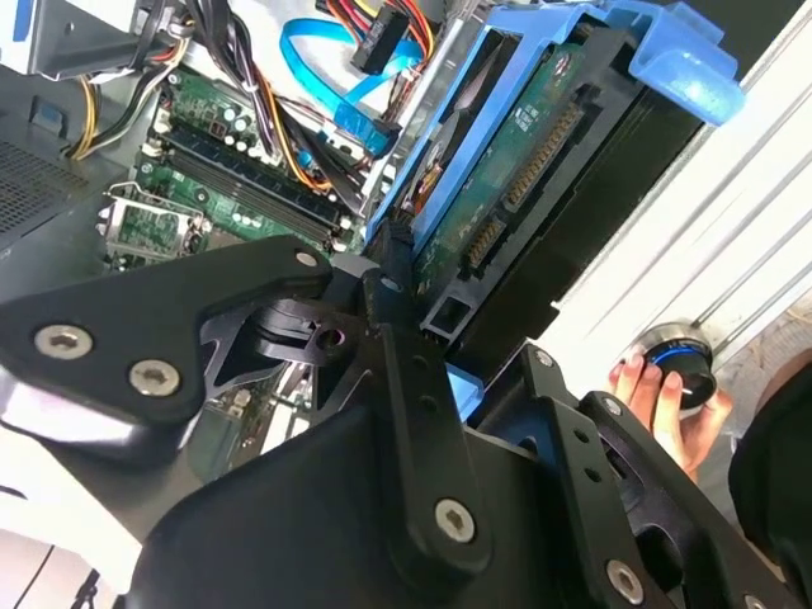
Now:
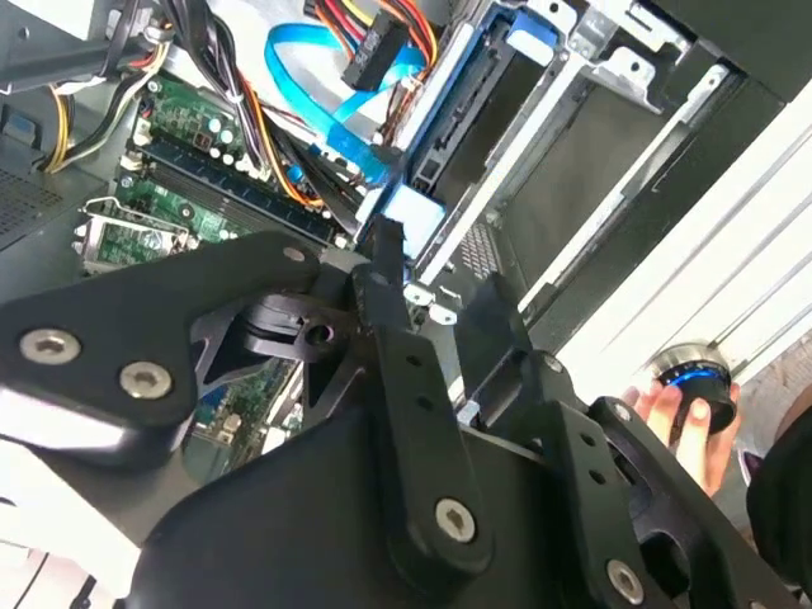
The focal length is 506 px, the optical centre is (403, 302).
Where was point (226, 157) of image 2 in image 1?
[239, 144]
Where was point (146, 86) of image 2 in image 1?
[166, 79]
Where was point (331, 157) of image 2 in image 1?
[337, 145]
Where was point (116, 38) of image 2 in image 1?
[145, 33]
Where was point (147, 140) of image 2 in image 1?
[167, 128]
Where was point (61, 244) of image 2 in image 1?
[85, 226]
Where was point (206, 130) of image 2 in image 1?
[221, 119]
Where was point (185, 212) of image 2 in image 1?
[201, 197]
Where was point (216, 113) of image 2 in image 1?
[230, 103]
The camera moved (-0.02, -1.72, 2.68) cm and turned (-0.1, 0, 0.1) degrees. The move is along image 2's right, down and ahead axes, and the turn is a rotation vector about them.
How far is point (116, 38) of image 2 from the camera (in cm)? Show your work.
Same point in image 1: (145, 33)
Lens distortion: small
With the camera's turn undone = (145, 33) rotated by (0.1, 0, -0.1) degrees = (144, 32)
Parallax in x = 144 − 116 = 28 px
Pixels from centre = 144 − 403 = -259 px
Depth = (focal length × move right − pixels from centre × move ahead) ÷ parallax = (506 × (-0.02) − (-259) × 2.68) ÷ 28 = (-10.12 − (-694.12)) ÷ 28 = 684 ÷ 28 = 24.4 cm
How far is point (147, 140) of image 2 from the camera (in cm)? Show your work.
Same point in image 1: (167, 128)
Lens distortion: small
With the camera's turn undone = (167, 128) rotated by (0.1, 0, -0.1) degrees = (167, 127)
Parallax in x = 167 − 147 = 20 px
Pixels from centre = 167 − 403 = -236 px
Depth = (focal length × move right − pixels from centre × move ahead) ÷ parallax = (506 × (-0.02) − (-236) × 2.68) ÷ 20 = (-10.12 − (-632.48)) ÷ 20 = 622.36 ÷ 20 = 31.1 cm
